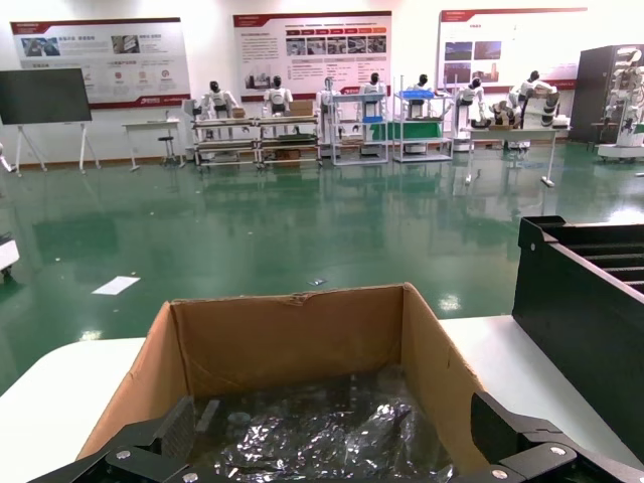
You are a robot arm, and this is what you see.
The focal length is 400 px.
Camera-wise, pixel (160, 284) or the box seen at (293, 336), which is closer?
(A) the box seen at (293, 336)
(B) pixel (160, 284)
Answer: (A)
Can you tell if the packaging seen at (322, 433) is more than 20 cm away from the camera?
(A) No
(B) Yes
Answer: (B)
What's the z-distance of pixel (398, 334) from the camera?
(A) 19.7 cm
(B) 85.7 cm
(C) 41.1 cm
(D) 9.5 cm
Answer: (C)
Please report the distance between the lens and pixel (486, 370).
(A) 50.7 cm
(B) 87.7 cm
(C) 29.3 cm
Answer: (A)
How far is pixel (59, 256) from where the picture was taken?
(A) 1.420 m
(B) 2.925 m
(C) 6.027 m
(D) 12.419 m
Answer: (B)
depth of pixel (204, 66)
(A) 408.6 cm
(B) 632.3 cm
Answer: (B)
